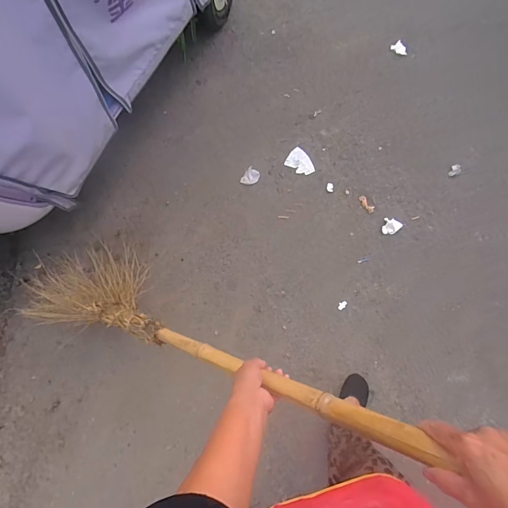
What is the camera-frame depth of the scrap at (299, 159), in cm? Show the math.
Edges: (288, 154), (314, 171)
Real size across the line of sight ≈ 13.2 cm
Size in the image = √((314 − 288)² + (171 − 154)²) = 31 px
Focal length ≈ 350 px
Distance = focal length × real size / size in the image = 350 × 13.2 / 31 = 149.0 cm
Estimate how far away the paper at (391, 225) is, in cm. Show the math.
Edges: (381, 227), (402, 227)
Real size across the line of sight ≈ 8.4 cm
Size in the image = 402 − 381 = 21 px
Distance = focal length × real size / size in the image = 350 × 8.4 / 21 = 140.0 cm
